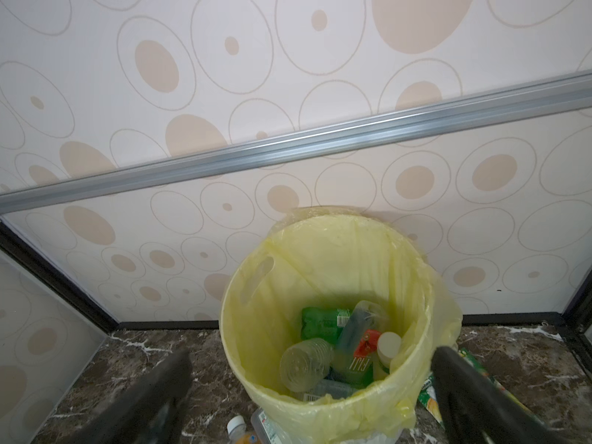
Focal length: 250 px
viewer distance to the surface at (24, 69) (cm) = 38.1
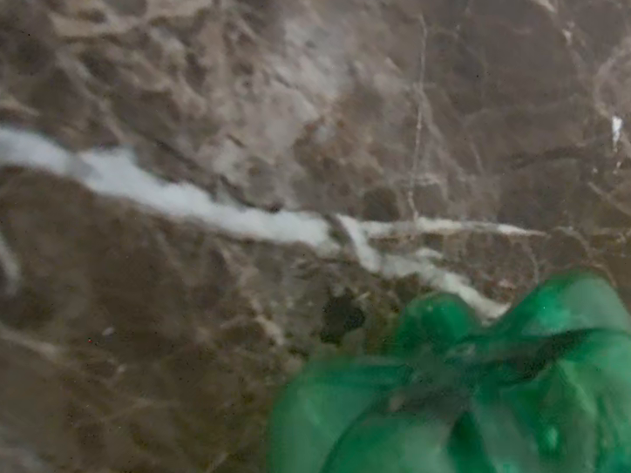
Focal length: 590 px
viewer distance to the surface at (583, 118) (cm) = 12.5
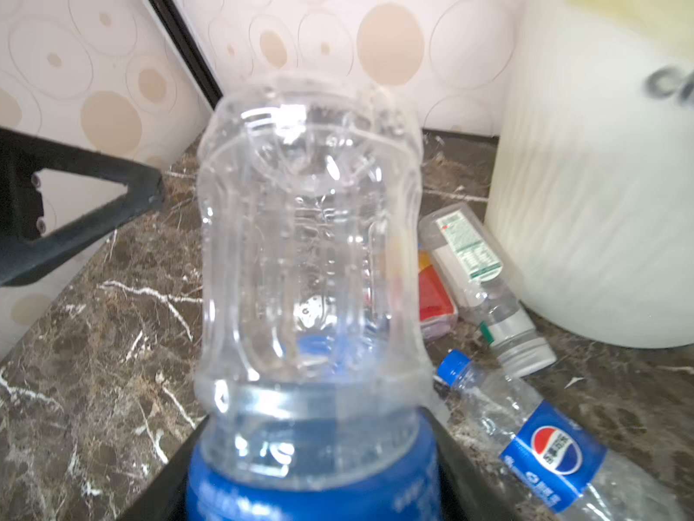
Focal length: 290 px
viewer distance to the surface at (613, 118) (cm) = 14.9
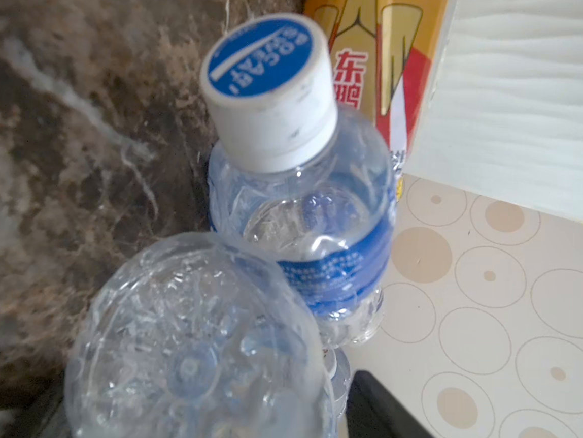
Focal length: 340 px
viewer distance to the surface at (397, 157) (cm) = 16.4
